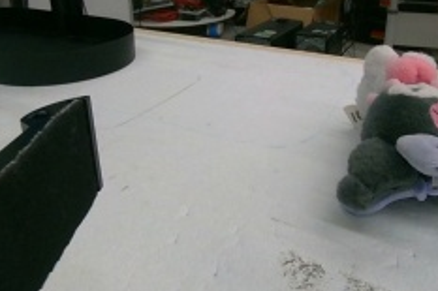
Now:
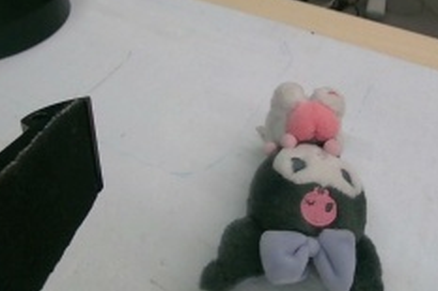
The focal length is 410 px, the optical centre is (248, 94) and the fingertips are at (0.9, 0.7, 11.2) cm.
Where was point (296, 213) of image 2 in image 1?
[427, 119]
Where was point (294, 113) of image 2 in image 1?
[393, 63]
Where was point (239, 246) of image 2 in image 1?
[374, 157]
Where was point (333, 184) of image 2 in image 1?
out of view
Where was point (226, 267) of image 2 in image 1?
[365, 175]
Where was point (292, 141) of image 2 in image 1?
[398, 82]
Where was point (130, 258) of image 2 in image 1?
[244, 203]
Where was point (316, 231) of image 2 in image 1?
out of view
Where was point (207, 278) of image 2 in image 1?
[345, 189]
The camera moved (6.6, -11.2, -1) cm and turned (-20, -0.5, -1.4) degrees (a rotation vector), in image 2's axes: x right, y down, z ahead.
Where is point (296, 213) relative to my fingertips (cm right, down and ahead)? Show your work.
Same point in image 1: (427, 119)
Lens distortion: small
Corrected for the turn = (427, 119) rotated by (20, 0.5, 1.4) degrees = (440, -23)
Disparity in y = -23 − 213 = -236 px
Pixels from centre = -23 − 94 = -117 px
Depth = (focal length × move down − pixels from centre × move ahead) / disparity = (410 × (-11.2) − (-117) × (-1)) / (-236) = (-4592 − 117) / (-236) = -4709 / (-236) = 20.0 cm
Right of the camera = (x − centre x) × depth / focal length = (296 − 248) × 20.0 / 410 = 2.3 cm
Down from the camera = (y − centre y) × depth / focal length = (213 − 94) × 20.0 / 410 = 5.8 cm
Offset = (right, down, depth) − fingertips = (2.3, 5.8, 20.0) − (0.9, 0.7, 11.2) = (1.4, 5.1, 8.8) cm
Is that point where the fingertips would close? no
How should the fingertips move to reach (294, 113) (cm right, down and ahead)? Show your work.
Same point in image 1: (393, 63)
Lens distortion: small
Corrected for the turn = (393, 63) rotated by (20, 0.5, 1.4) degrees = (413, -88)
Disparity in y = -88 − 113 = -201 px
Pixels from centre = -88 − 94 = -182 px
Depth = (focal length × move down − pixels from centre × move ahead) / disparity = (410 × (-11.2) − (-182) × (-1)) / (-201) = (-4592 − 182) / (-201) = -4774 / (-201) = 23.8 cm
Right of the camera = (x − centre x) × depth / focal length = (294 − 248) × 23.8 / 410 = 2.7 cm
Down from the camera = (y − centre y) × depth / focal length = (113 − 94) × 23.8 / 410 = 1.1 cm
Offset = (right, down, depth) − fingertips = (2.7, 1.1, 23.8) − (0.9, 0.7, 11.2) = (1.8, 0.4, 12.6) cm
Is that point where the fingertips would close? no
